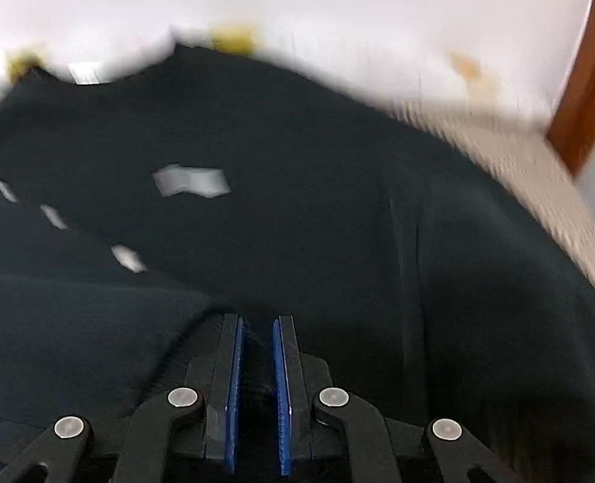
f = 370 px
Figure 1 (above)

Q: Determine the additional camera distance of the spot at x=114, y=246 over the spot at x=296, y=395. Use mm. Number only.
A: 129
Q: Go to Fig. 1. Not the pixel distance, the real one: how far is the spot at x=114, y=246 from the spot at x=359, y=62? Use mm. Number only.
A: 306
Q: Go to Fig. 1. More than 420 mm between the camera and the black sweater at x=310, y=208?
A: no
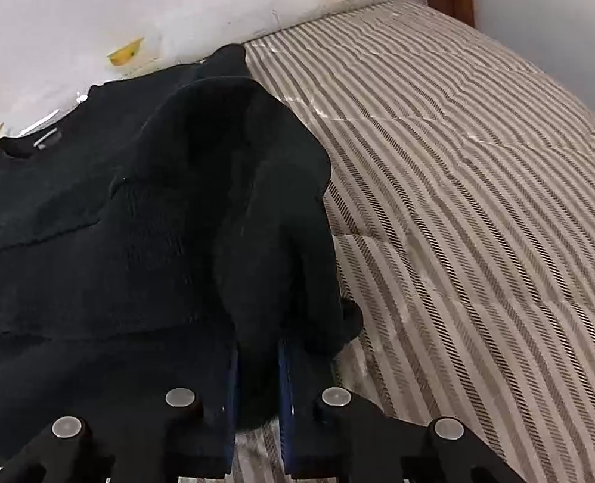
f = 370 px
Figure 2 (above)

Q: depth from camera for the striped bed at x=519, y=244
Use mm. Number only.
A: 157
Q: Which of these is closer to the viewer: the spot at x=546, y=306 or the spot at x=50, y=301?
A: spot at x=546, y=306
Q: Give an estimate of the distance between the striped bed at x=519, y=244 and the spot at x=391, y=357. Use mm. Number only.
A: 84
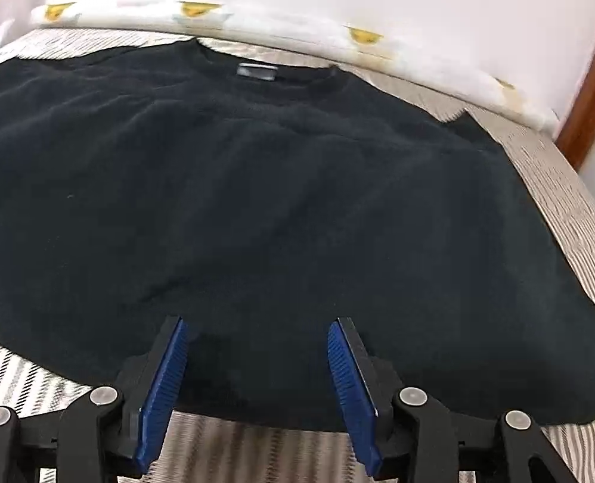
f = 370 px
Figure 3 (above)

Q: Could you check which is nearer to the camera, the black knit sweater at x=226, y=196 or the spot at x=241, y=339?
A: spot at x=241, y=339
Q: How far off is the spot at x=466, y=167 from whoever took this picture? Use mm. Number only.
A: 261
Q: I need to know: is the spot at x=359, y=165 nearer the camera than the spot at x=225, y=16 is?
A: yes
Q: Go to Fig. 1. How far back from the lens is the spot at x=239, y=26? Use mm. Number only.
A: 333
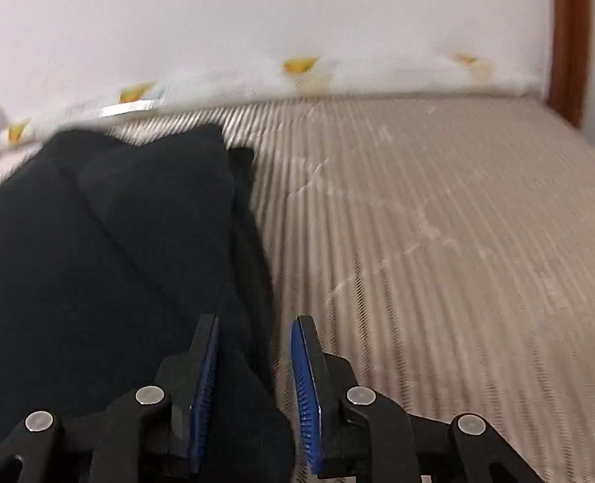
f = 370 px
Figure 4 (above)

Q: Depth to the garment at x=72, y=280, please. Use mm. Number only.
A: 162
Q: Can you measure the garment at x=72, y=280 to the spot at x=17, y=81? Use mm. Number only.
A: 574
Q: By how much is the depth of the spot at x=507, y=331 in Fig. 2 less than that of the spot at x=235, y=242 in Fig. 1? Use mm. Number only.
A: 93
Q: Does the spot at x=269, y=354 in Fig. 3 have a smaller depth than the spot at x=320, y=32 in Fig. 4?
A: yes
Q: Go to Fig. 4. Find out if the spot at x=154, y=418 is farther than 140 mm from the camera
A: no
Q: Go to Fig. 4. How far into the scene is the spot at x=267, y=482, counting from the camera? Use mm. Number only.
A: 100
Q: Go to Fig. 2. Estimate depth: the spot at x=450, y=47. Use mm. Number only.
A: 279
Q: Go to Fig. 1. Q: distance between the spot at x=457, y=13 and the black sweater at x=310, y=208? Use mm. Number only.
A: 287
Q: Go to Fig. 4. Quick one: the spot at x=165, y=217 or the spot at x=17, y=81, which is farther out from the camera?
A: spot at x=17, y=81
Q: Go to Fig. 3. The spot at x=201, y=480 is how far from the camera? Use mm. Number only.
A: 126
